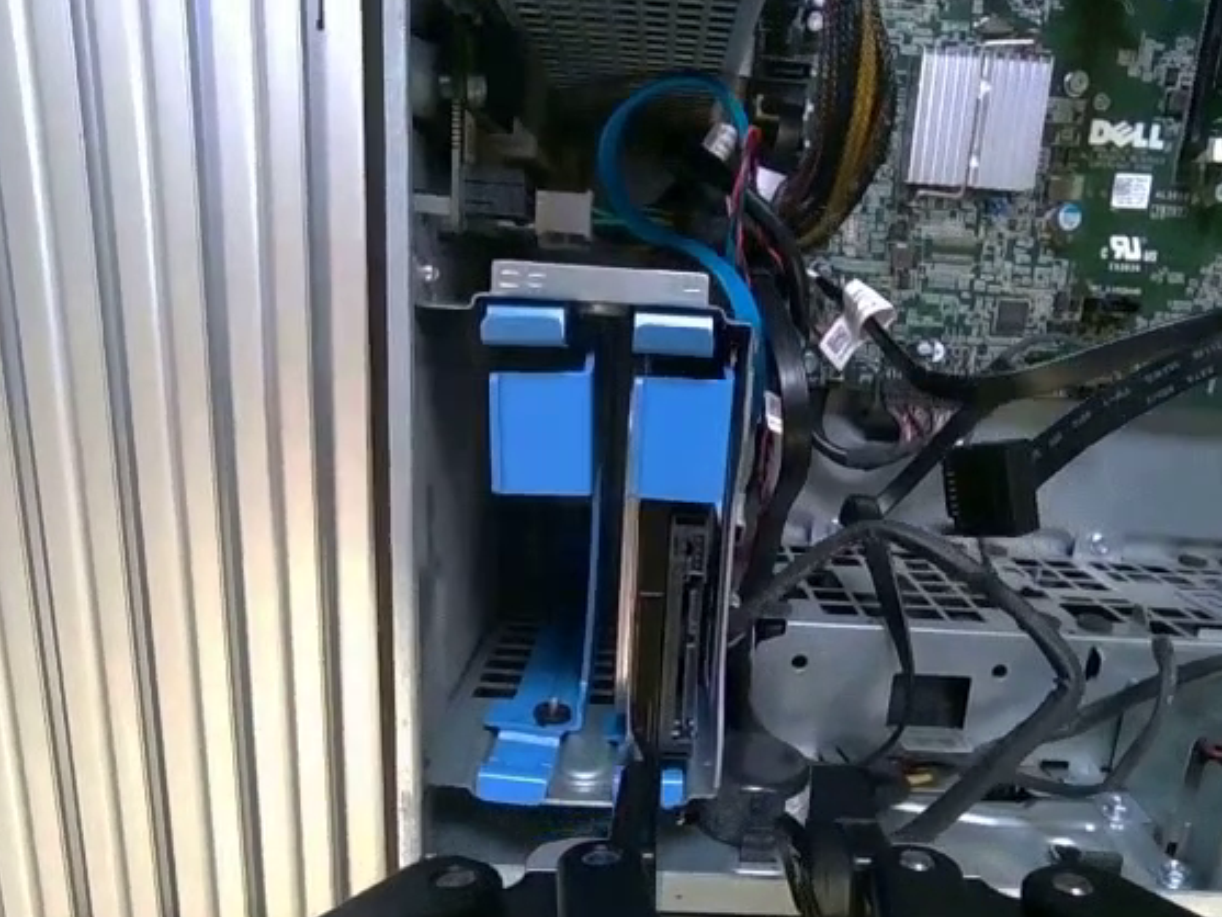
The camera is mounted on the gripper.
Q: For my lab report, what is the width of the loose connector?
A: about 1.3 cm
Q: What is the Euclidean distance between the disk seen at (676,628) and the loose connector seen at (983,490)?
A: about 9.0 cm
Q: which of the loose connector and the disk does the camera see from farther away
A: the disk
